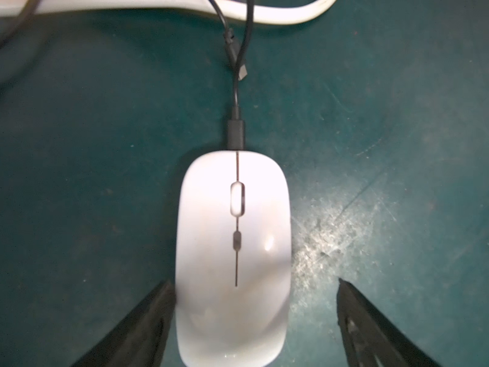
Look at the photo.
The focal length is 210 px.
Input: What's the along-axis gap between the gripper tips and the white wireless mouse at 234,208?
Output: roughly 0.7 in
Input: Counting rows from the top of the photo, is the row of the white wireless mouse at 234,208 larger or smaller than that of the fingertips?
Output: smaller
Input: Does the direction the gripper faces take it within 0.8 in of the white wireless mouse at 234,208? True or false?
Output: false
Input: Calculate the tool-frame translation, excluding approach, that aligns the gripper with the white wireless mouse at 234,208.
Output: 0.4 in to the left; 1.3 in up
